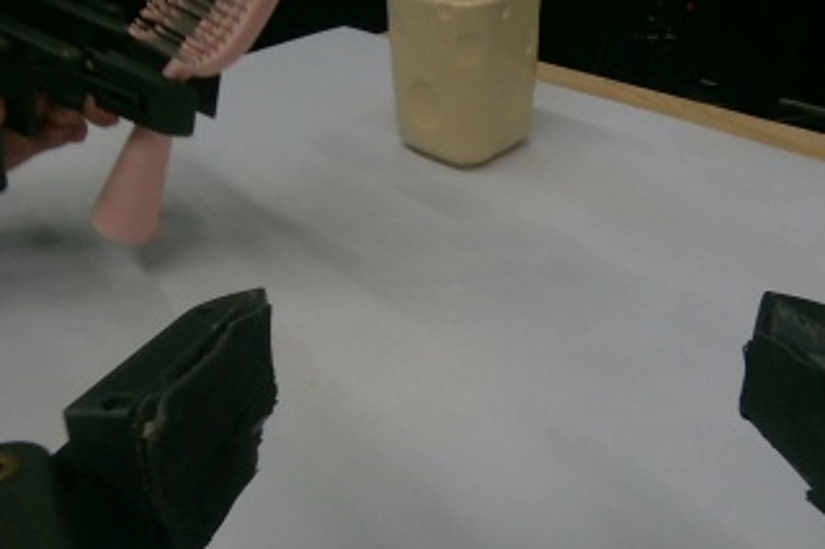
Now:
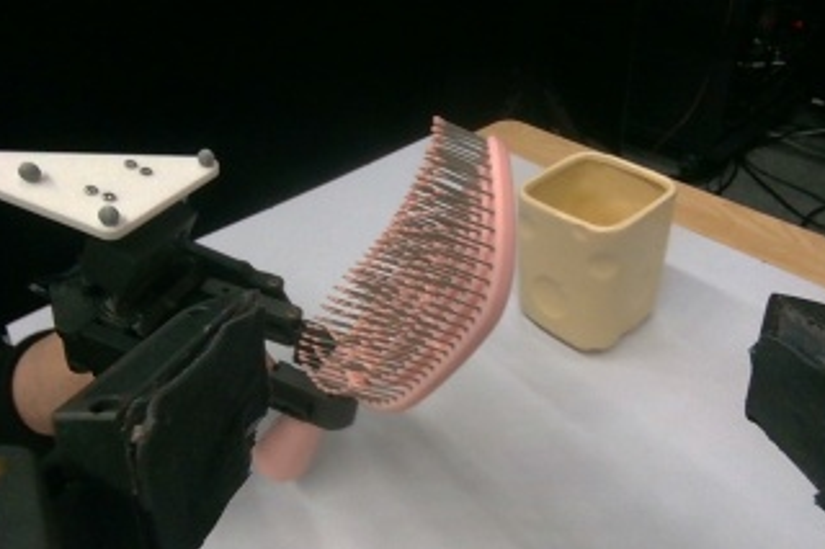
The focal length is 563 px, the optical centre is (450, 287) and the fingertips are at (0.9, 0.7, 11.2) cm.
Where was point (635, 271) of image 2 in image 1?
[505, 70]
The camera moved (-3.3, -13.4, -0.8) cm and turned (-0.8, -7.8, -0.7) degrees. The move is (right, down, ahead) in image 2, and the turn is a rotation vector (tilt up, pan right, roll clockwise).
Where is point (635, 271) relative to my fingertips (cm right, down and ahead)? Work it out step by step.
Same point in image 1: (505, 70)
Lens distortion: small
Corrected for the turn = (505, 70) rotated by (0.8, 7.8, 0.7) degrees = (587, 57)
Disparity in y = 57 - 271 = -214 px
Pixels from centre = 57 - 287 = -230 px
Depth = (focal length * move down - pixels from centre * move ahead) / disparity = (563 * (-13.4) - (-230) * (-0.8)) / (-214) = (-7544.2 - 184) / (-214) = -7728.2 / (-214) = 36.1 cm
Right of the camera = (x - centre x) * depth / focal length = (635 - 450) * 36.1 / 563 = 11.9 cm
Down from the camera = (y - centre y) * depth / focal length = (271 - 287) * 36.1 / 563 = -1.0 cm
Offset = (right, down, depth) - fingertips = (11.9, -1.0, 36.1) - (0.9, 0.7, 11.2) = (11.0, -1.7, 24.9) cm
Would the fingertips close on that exact spot? no
